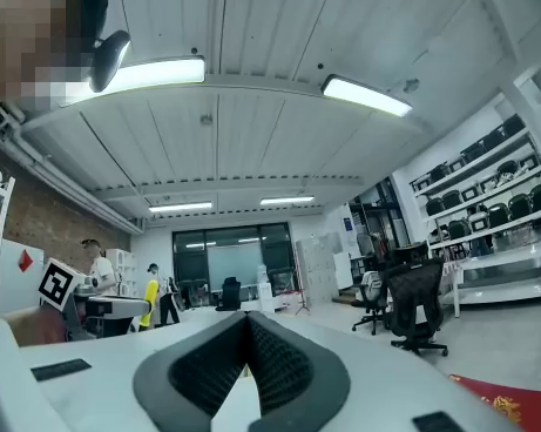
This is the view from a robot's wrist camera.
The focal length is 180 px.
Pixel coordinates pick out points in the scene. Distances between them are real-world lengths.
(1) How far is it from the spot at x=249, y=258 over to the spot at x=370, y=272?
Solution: Estimated: 3.01 meters.
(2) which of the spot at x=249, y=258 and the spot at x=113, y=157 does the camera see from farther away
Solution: It's the spot at x=249, y=258.
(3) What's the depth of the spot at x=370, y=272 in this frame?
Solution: Approximately 2.42 meters.
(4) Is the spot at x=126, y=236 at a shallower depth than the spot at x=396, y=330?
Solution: nope
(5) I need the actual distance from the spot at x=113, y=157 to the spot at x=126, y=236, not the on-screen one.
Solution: The distance is about 2.70 meters.
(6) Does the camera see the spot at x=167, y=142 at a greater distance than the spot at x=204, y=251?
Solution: nope
